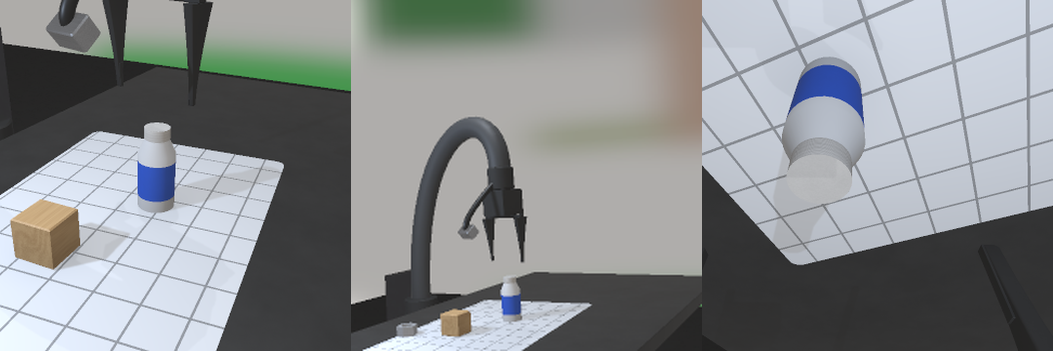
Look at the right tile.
In this picture, how far from the camera is the bottle at x=824, y=130?
I'd estimate 137 millimetres.
In this picture, how far from the camera is the point at x=860, y=37?
I'd estimate 190 millimetres.
In this picture, how far from the camera is the point at x=916, y=16?
I'd estimate 185 millimetres.
In this picture, how far from the camera is the point at x=705, y=279?
I'd estimate 356 millimetres.
In this picture, how far from the camera is the point at x=953, y=101?
I'd estimate 225 millimetres.
In this picture, how far from the camera is the point at x=1026, y=45?
I'd estimate 203 millimetres.
Straight-line distance, the point at x=801, y=0 to the bottle at x=824, y=130?
approx 93 millimetres
What's the depth of the point at x=822, y=49 in this frame?
192 millimetres.
